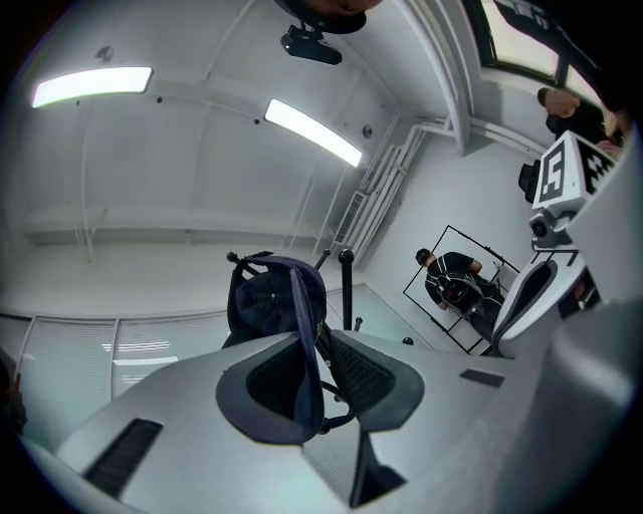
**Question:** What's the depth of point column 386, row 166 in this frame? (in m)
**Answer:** Point column 386, row 166 sits about 2.120 m away.

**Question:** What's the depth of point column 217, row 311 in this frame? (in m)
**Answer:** Point column 217, row 311 sits about 1.094 m away.

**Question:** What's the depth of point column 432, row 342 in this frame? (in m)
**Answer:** Point column 432, row 342 sits about 1.910 m away.

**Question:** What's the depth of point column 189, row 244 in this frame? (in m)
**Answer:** Point column 189, row 244 sits about 1.492 m away.

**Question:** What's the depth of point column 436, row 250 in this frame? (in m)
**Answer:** Point column 436, row 250 sits about 1.954 m away.

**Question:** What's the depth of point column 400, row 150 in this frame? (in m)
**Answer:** Point column 400, row 150 sits about 1.943 m away.

